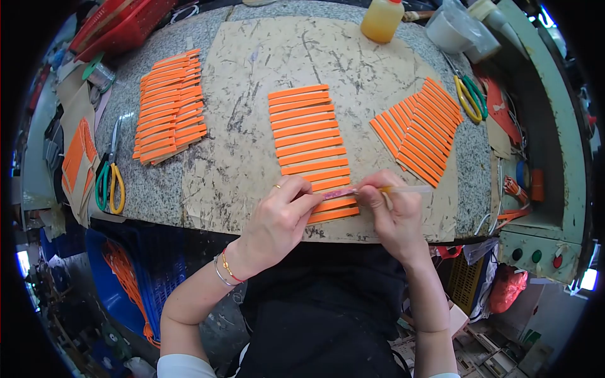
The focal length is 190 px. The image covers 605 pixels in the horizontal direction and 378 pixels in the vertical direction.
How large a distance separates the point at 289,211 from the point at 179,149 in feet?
0.703

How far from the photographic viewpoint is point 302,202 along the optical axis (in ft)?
0.704

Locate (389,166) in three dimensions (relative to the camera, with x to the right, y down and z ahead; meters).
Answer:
(0.123, -0.040, 0.271)

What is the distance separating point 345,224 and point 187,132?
0.280 m

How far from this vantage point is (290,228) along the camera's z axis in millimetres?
196

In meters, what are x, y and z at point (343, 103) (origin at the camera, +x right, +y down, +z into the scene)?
(0.055, -0.137, 0.271)

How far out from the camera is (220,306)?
0.932 metres

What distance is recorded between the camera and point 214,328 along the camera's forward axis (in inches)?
35.85

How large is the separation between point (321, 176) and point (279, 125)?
0.313 feet

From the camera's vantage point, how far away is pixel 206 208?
26.5 cm

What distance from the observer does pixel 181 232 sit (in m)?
0.871

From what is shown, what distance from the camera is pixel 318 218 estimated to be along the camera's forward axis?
26.6 centimetres

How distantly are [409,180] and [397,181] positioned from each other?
4.28 inches

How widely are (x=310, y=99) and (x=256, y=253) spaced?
22.7 cm

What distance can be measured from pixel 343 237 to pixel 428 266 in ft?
0.437

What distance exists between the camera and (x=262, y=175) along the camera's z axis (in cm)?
26.8

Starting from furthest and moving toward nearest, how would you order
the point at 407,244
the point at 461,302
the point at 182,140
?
the point at 461,302
the point at 182,140
the point at 407,244

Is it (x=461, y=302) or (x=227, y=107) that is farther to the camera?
(x=461, y=302)

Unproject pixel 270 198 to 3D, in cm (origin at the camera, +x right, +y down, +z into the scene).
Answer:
(-3.8, 0.6, 19.9)

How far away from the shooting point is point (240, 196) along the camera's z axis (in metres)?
0.266

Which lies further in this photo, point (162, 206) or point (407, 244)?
point (162, 206)

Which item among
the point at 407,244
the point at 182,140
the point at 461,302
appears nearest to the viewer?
the point at 407,244

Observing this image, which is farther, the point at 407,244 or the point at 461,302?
the point at 461,302
